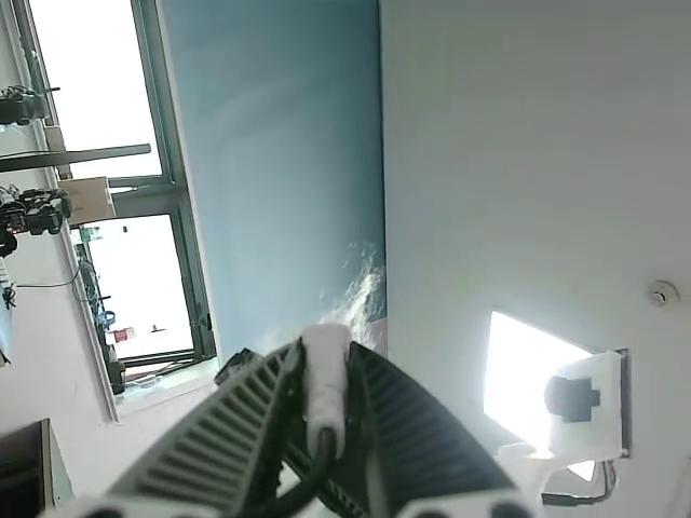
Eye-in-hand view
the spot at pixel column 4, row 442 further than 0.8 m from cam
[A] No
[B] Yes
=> B
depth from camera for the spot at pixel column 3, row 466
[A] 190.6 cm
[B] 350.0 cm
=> A
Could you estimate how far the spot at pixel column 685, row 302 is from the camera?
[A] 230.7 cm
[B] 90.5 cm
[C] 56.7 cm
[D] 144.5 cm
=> B
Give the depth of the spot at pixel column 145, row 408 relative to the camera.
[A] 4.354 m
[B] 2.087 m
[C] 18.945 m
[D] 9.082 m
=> B
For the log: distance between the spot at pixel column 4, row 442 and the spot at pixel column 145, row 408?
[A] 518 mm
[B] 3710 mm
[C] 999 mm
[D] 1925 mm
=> A
